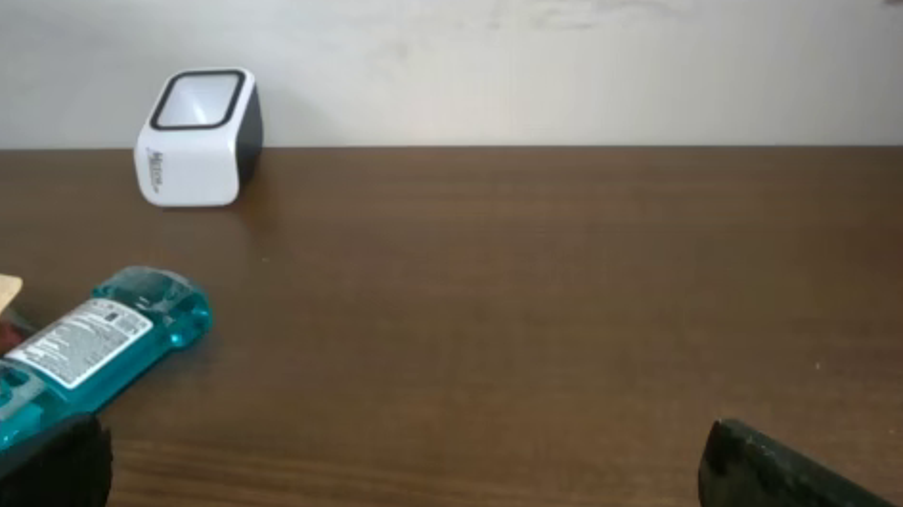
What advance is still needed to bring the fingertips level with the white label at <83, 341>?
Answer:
It's 20.4 cm.
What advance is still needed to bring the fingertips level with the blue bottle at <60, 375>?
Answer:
It's 17.9 cm.
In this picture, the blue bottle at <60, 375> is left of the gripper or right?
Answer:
I'd say left.
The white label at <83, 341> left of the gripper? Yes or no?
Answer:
yes
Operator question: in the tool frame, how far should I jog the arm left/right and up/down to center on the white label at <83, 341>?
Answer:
Move the gripper 17.4 cm to the left and 12.7 cm down.
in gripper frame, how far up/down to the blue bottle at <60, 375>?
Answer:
The TCP, moving up or down in the gripper's frame to center on the blue bottle at <60, 375>, needs to go 13.0 cm down.
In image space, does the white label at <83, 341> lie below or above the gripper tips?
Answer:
In the shot, the white label at <83, 341> is above the gripper tips.
